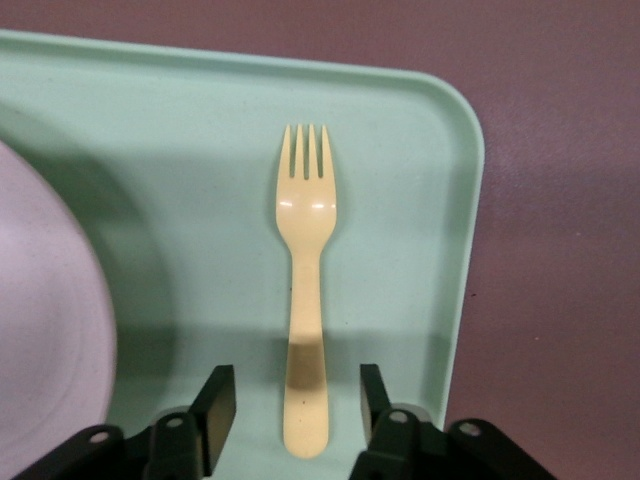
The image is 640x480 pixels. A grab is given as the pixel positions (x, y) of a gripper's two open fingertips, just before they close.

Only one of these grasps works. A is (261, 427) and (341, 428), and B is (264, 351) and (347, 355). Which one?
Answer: B

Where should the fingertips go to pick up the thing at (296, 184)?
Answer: [[260, 322], [346, 298]]

